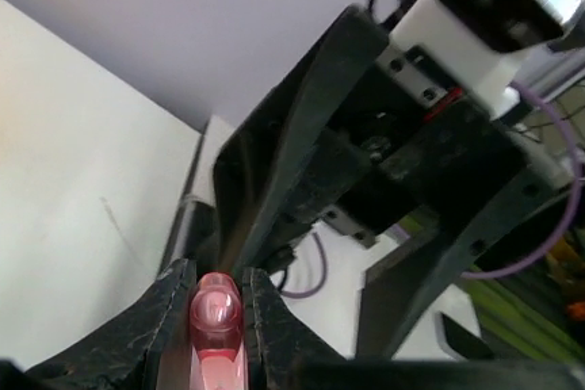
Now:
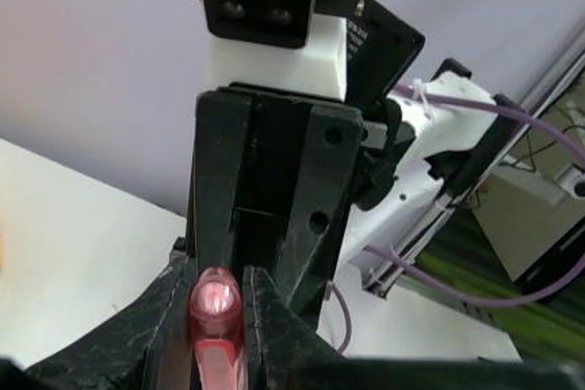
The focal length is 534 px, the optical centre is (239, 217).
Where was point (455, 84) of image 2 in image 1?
hidden
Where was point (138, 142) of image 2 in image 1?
[148, 32]
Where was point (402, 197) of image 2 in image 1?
hidden
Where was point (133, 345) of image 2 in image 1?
on the gripper
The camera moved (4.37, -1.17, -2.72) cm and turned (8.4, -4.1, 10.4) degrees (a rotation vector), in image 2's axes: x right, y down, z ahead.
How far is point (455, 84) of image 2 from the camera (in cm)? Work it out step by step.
Match in image 1: hidden, so can't triangulate
Depth by eye ≈ 47.8 cm
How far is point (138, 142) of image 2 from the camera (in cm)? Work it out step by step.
Match in image 1: (148, 32)
Lens distortion: small
With the camera's turn undone = (148, 32) rotated by (-8.4, 4.1, -10.4) degrees = (166, 132)
Disparity in x = 166 - 138 = 28 px
Pixels from centre = 166 - 239 = -73 px
Depth = (focal length * move right - pixels from centre * move ahead) / disparity = (534 * 4.37 - (-73) * (-2.72)) / 28 = (2333.58 - 198.56) / 28 = 2135.02 / 28 = 76.3 cm
